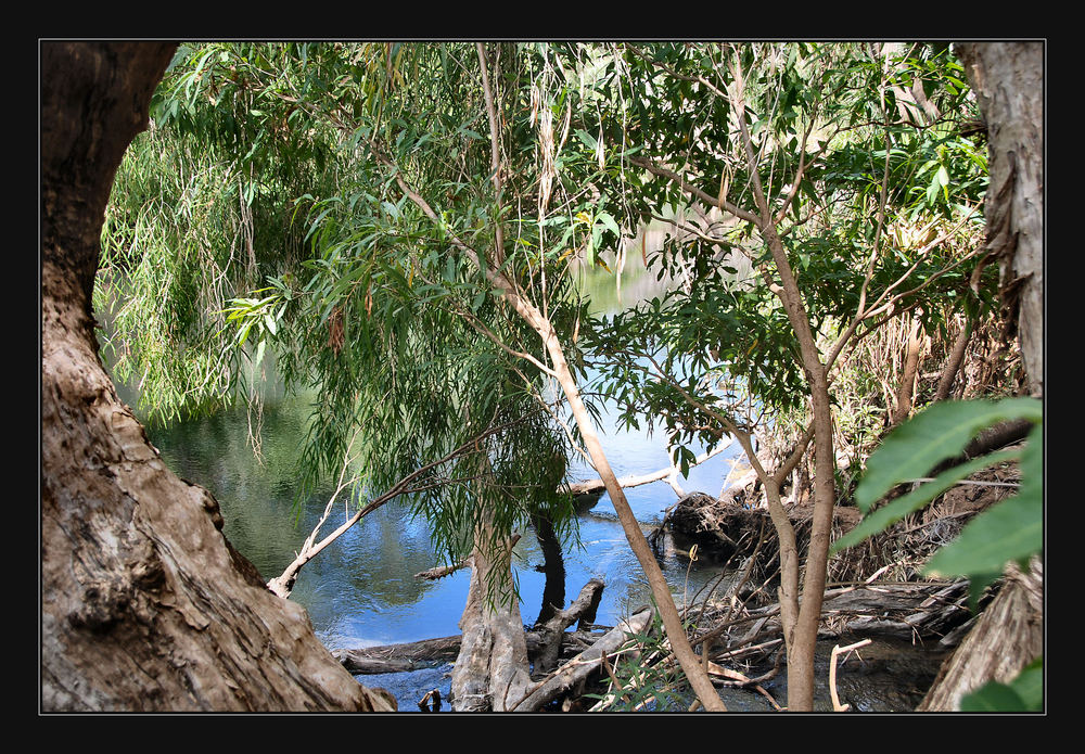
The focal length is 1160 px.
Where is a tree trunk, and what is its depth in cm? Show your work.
Position in the image: (1023, 292)
Edge pixels: (996, 677), (1018, 42)
Apparent size = √((1018 − 996)² + (677 − 42)²) = 635 px
Actual size ≈ 199.4 cm
Distance = focal length × actual size / apparent size = 1160 × 199.4 / 635 = 364.3 cm
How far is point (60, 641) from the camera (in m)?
3.56
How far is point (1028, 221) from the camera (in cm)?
357.8
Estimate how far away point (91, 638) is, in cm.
354.9
